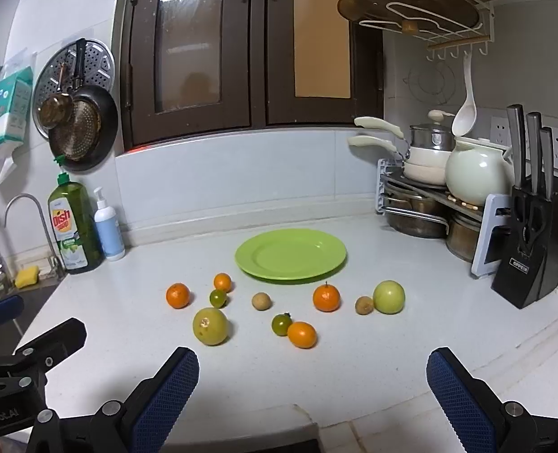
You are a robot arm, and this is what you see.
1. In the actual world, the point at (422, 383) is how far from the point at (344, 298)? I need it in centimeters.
Roughly 19.2cm
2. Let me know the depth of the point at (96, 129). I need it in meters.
Roughly 0.547m
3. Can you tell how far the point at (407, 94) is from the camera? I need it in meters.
Roughly 0.670m
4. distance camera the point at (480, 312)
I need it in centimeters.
Roughly 33.8cm
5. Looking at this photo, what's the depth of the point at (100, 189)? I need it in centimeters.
Roughly 56.9cm
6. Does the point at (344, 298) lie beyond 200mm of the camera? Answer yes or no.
Yes
